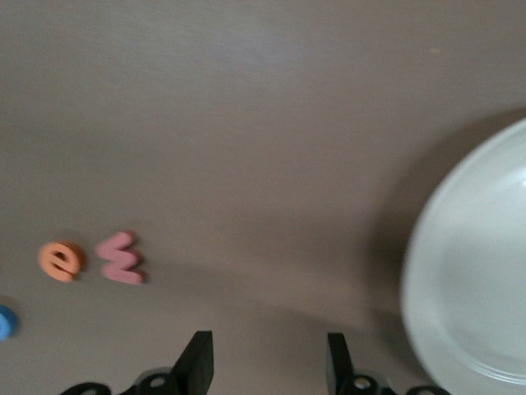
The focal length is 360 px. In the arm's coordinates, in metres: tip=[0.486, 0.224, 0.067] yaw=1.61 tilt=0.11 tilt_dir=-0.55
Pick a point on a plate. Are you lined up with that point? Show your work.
Plate: pixel (496, 264)
Spot straight below the gripper: (283, 289)
Gap right in the image ~ 0.133 m
Gap up in the image ~ 0.020 m
Image right, in the arm's axes = (cos(yaw), sin(yaw)) = (cos(1.61), sin(1.61)) = (-0.039, 0.999)
Image up, in the arm's axes = (-sin(yaw), cos(yaw)) = (-0.999, -0.039)
Move = gap right * image right + gap up * image up = 0.133 * (-0.039, 0.999) + 0.020 * (-0.999, -0.039) = (-0.025, 0.132) m
Goal = tip + move = (0.486, 0.224) + (-0.025, 0.132) = (0.461, 0.356) m
Distance to move = sqrt((-0.025)**2 + 0.132**2) = 0.134 m
Lined up (within 0.02 m)? 0.134 >= 0.02, so no
